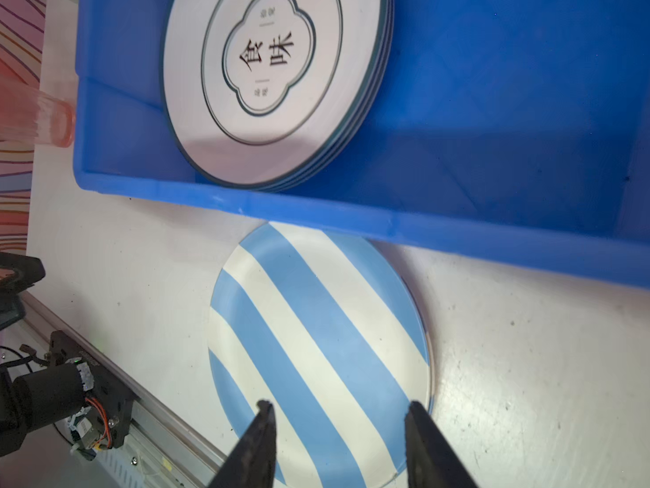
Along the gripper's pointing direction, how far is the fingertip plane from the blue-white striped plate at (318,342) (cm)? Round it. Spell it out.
Twelve centimetres.
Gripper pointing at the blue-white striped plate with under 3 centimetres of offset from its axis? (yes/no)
No.
